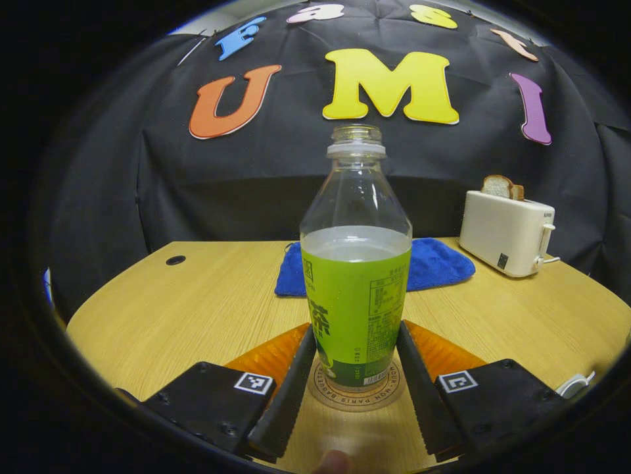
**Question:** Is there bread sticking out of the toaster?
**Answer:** Yes, there is.

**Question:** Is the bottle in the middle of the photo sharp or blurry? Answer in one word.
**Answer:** Sharp

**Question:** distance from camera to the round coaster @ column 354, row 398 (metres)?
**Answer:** 0.12 meters

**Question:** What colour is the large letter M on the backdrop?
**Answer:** The large letter M is yellow.

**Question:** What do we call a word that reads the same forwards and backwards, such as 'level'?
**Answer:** A word that reads the same both ways is called a palindrome.

